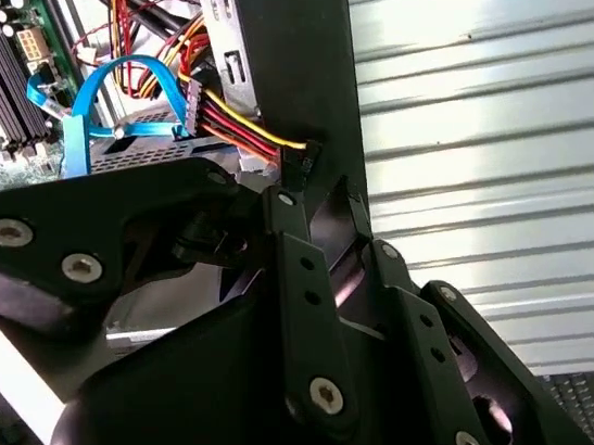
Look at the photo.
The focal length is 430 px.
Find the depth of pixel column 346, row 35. I'd estimate 14.5 centimeters.
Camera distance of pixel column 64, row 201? I'd say 7.8 centimeters.
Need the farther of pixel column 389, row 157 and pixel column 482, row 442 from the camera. Pixel column 389, row 157, it's more distant.
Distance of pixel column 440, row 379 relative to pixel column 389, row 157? I get 29.7 centimeters.
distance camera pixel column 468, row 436 Close to 7.1 centimeters.
